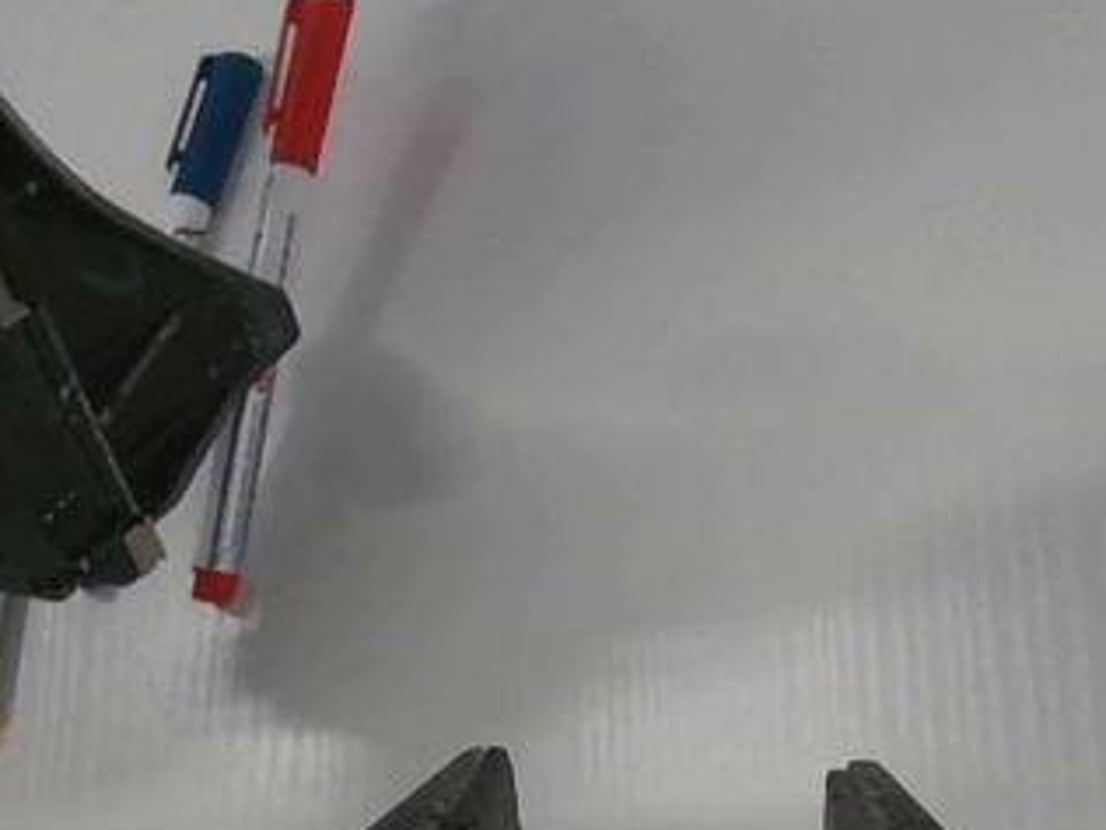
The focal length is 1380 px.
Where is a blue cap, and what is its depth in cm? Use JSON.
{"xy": [225, 85], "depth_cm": 34.2}
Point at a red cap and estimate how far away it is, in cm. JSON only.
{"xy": [320, 19], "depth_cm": 31.8}
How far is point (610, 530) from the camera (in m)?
0.293
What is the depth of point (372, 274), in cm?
32.6
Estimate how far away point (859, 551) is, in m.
0.277
